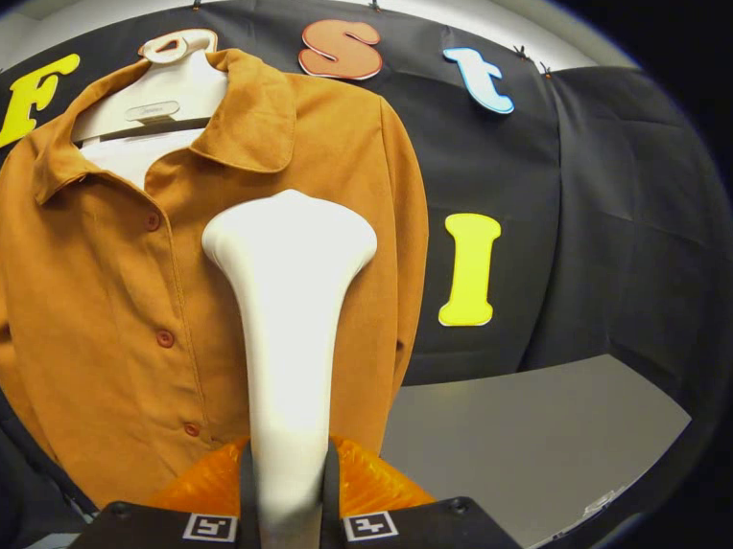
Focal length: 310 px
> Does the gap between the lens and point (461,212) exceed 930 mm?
No
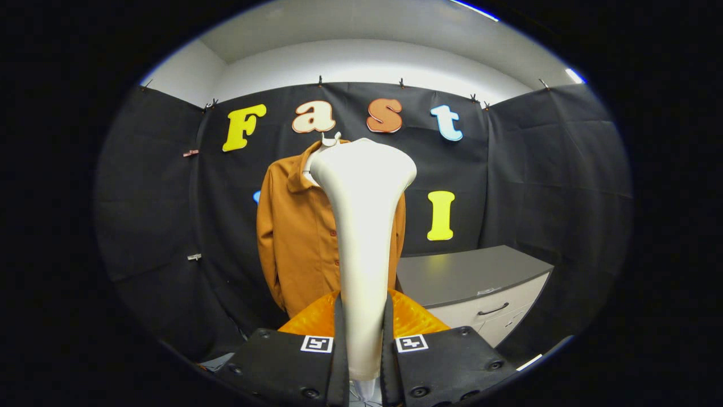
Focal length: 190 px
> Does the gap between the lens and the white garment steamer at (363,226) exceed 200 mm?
No
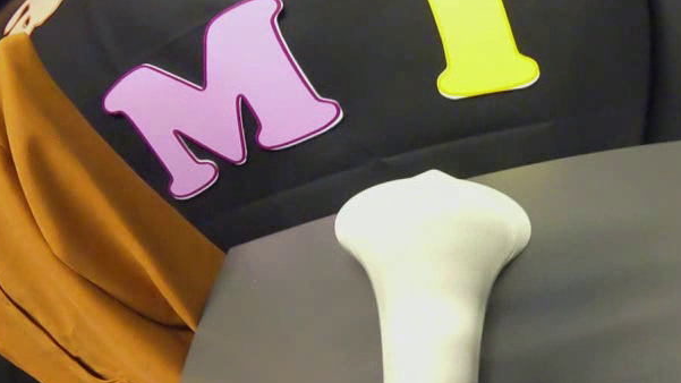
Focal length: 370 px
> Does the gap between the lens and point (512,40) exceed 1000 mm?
No
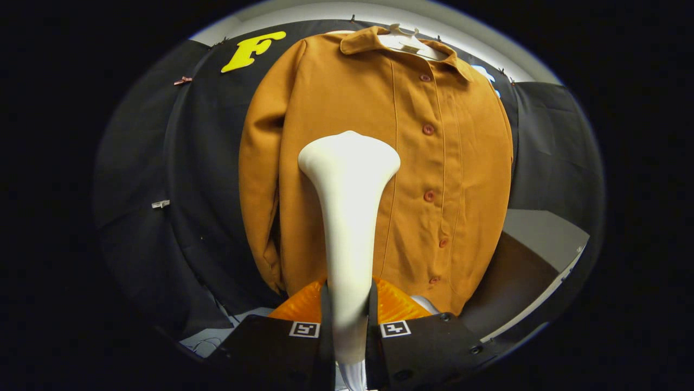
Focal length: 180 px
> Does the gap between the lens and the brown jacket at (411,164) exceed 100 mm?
Yes
